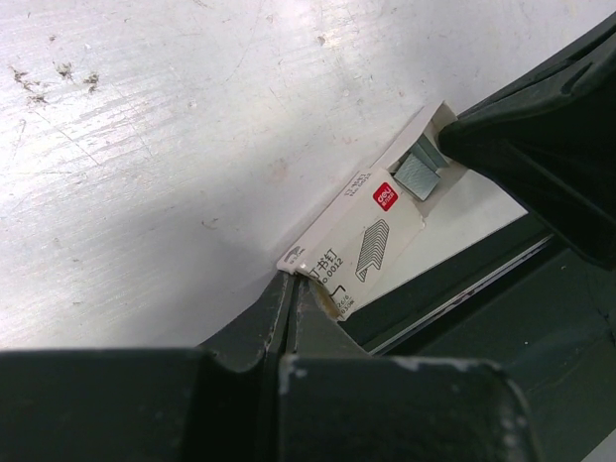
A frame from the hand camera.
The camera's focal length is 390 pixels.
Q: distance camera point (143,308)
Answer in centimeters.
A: About 13.3 cm
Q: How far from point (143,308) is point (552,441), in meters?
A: About 0.240 m
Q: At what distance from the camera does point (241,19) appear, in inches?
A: About 5.4 in
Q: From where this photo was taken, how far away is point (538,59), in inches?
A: About 7.6 in
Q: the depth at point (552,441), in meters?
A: About 0.224 m
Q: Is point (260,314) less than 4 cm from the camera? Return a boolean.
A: False
